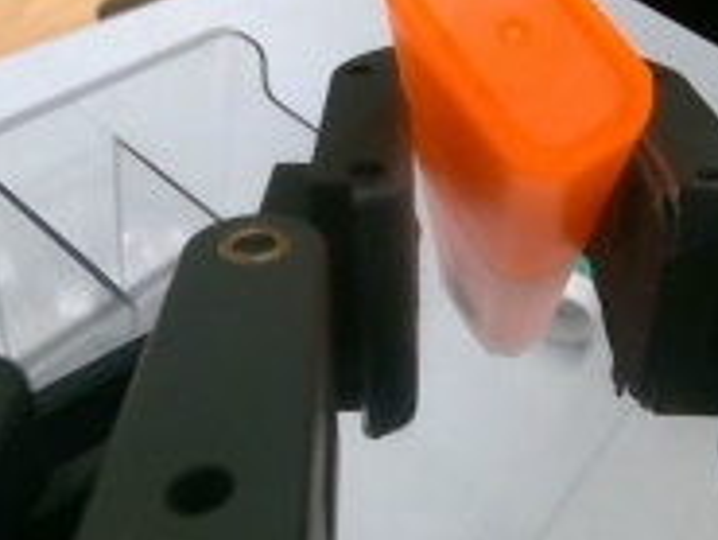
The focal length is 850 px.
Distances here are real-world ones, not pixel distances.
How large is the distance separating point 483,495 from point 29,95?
0.813ft

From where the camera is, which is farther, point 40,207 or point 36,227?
point 40,207

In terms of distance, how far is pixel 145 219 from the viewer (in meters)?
0.249

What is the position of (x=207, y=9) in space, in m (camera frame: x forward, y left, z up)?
(0.431, 0.077, 0.133)

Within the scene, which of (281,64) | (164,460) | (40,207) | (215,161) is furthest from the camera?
(281,64)

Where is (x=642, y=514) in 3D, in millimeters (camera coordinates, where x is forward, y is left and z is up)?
(282, -96, -82)

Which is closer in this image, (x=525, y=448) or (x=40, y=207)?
(x=40, y=207)

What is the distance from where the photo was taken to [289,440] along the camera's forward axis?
5.8cm

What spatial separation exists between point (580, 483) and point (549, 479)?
0.036 ft

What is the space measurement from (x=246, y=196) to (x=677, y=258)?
0.212 m

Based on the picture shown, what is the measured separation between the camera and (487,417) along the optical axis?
29.7 cm

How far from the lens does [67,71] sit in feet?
1.246

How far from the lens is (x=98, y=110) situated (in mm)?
230

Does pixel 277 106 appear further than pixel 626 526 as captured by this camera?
No

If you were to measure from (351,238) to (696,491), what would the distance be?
250 millimetres

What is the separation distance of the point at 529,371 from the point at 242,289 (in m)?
0.254

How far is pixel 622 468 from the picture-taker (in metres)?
0.293

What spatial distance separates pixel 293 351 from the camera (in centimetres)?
6.5

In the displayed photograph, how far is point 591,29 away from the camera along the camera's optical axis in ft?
0.286

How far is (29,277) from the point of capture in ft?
0.704

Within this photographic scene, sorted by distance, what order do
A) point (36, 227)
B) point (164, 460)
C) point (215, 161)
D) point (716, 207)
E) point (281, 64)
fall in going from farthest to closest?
point (281, 64), point (215, 161), point (36, 227), point (716, 207), point (164, 460)

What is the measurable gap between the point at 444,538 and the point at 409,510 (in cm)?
1.4

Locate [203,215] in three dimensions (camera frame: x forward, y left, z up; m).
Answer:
(0.232, 0.041, 0.015)
